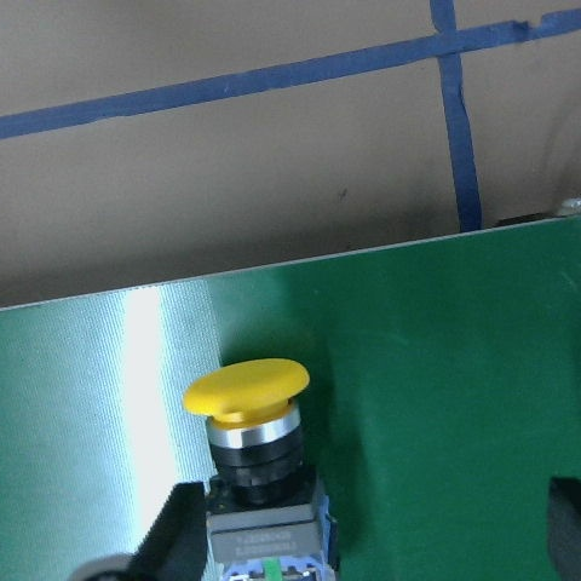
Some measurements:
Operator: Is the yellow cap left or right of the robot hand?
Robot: left
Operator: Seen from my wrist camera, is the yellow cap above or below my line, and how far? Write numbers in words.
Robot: up one inch
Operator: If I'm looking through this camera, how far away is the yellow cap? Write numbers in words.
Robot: seven inches
